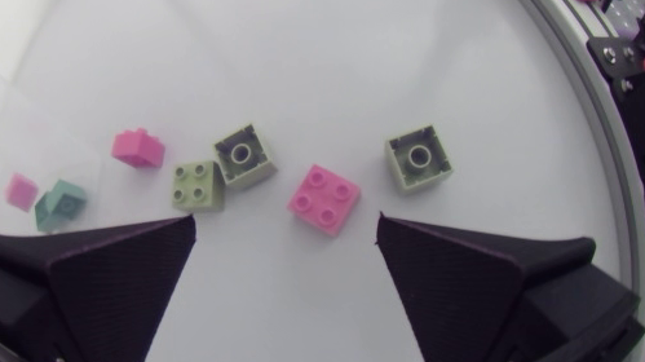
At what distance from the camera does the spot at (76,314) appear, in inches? ~1.4 inches
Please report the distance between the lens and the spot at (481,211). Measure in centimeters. ~16.7 centimeters
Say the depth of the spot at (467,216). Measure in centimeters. ~16.8 centimeters
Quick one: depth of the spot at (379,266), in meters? ~0.169 meters
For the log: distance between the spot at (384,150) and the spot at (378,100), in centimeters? ~3.8 centimeters
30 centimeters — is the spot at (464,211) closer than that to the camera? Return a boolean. true
